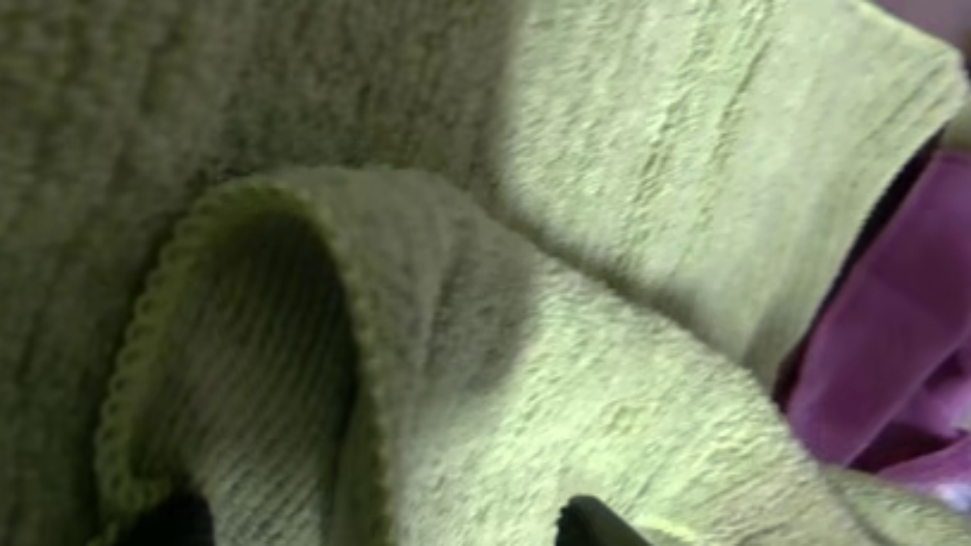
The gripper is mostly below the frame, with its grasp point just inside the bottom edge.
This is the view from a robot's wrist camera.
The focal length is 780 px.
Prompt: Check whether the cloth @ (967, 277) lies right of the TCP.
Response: yes

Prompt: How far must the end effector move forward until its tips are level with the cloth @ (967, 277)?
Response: 8.3 in

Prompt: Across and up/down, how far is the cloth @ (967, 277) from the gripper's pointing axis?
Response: right 9.6 in; down 2.9 in

